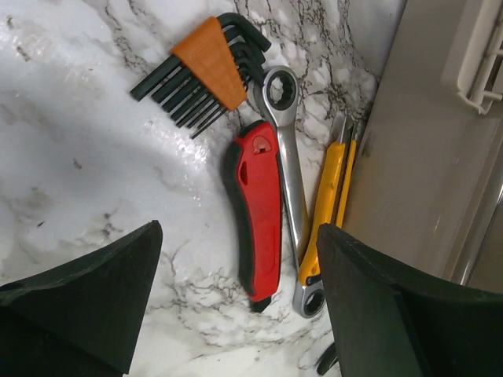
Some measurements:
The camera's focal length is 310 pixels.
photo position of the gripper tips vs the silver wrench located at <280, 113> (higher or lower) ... lower
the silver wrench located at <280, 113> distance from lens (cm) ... 21.3
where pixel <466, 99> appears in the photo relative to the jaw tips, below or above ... above
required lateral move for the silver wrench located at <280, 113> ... right
